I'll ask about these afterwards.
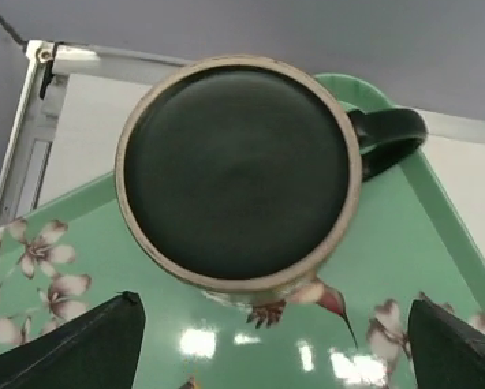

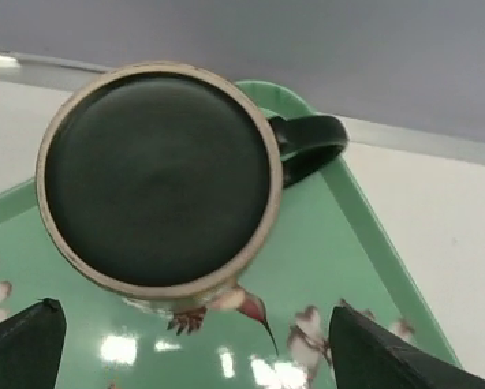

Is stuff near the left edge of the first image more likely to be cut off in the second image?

yes

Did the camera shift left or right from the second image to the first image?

left

